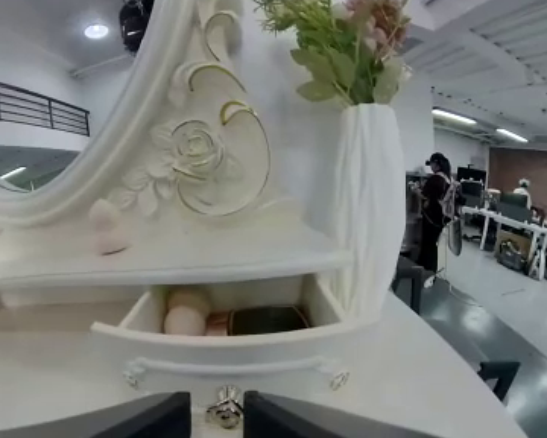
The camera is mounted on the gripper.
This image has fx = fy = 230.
Prompt: From this vantage point, how far off is the white vase at (371, 198)? Use metres.
Response: 0.203 m

Prompt: Let me know the depth of the surface at (265, 87). Use metres.
Response: 0.309 m

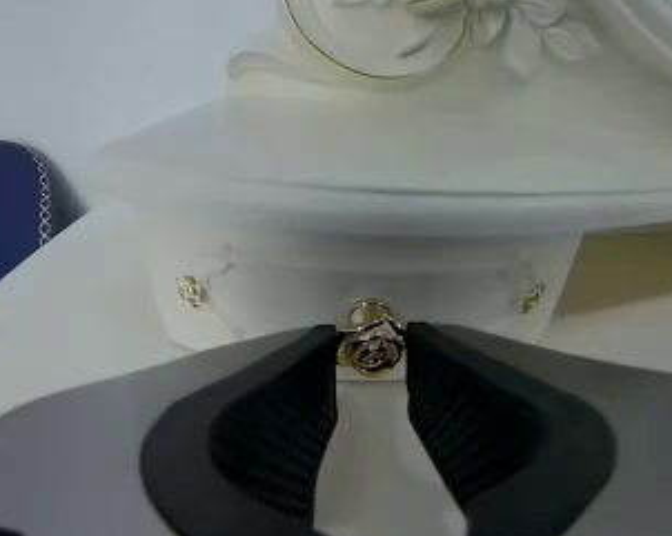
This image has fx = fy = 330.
Prompt: From this vantage point, how far off is the shelf at (548, 187)? Use metres.
Response: 0.089 m

Prompt: Let me know the depth of the surface at (381, 423). Use metres.
Response: 0.131 m

